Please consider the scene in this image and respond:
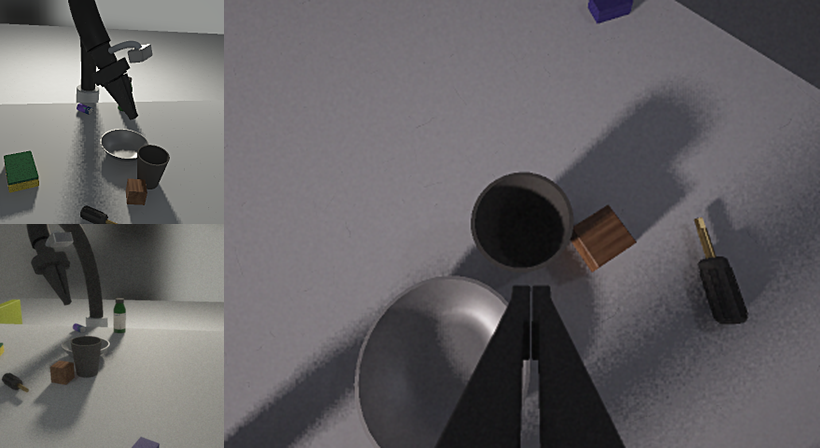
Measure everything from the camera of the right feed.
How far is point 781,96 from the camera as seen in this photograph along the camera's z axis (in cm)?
31.8

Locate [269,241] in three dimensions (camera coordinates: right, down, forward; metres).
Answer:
(-0.255, 0.015, 0.327)

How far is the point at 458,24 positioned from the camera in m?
0.38

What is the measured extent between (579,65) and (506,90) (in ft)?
0.31

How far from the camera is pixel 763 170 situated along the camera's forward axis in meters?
0.30

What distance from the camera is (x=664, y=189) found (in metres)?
0.30

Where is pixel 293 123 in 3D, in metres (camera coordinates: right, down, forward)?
(-0.267, -0.122, 0.361)

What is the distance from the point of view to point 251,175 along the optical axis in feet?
1.14

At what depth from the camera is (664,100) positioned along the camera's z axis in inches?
12.94

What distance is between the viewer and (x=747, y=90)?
1.059 feet

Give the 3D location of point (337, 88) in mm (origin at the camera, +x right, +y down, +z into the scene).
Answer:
(-224, -169, 368)

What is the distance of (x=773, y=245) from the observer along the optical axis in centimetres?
28.3

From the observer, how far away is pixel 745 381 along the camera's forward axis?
26.2 centimetres
